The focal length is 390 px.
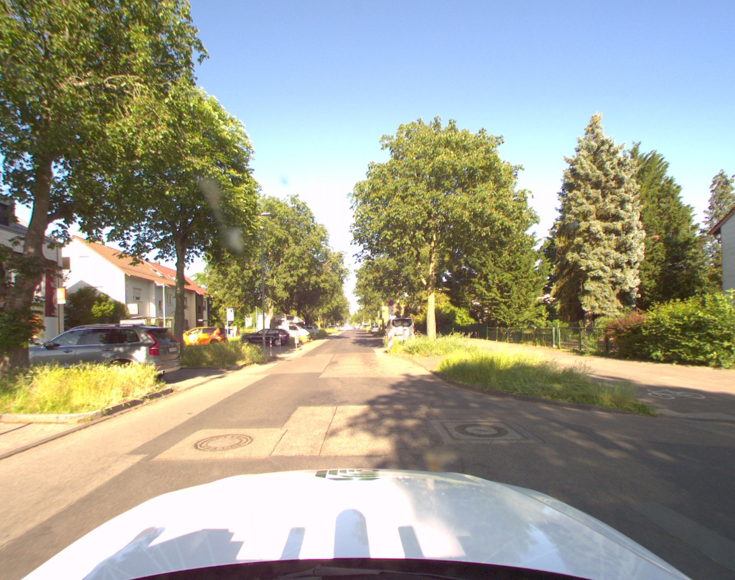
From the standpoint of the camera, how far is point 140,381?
8.27 m

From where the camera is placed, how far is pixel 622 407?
7096 millimetres

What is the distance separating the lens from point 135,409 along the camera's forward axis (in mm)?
7369

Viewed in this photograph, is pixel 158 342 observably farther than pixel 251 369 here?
No

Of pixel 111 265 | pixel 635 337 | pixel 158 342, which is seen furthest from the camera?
pixel 111 265

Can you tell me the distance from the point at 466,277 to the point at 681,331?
55.8 ft

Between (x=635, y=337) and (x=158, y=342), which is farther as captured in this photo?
(x=635, y=337)

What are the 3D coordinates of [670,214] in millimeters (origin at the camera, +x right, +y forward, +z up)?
(25248, 35145, 6118)

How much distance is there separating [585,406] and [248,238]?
13181 mm

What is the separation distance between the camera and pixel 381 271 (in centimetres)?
3669

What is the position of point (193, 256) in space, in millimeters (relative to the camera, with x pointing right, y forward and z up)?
(-9059, 19671, 1682)

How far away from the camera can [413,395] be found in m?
8.40

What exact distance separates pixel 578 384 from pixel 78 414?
31.4ft

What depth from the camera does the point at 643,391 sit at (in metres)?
8.21

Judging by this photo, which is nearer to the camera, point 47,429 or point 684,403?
point 47,429

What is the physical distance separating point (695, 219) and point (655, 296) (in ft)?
23.1

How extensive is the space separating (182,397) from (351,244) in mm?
15376

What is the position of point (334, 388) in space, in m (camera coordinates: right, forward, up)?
(-0.85, 9.22, -2.37)

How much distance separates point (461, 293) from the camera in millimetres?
28231

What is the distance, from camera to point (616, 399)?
24.0 ft

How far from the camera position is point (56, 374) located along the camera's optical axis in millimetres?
7112

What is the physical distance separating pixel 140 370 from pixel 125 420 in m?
2.78

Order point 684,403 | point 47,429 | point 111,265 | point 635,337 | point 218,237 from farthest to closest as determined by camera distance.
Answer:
point 111,265 → point 218,237 → point 635,337 → point 684,403 → point 47,429
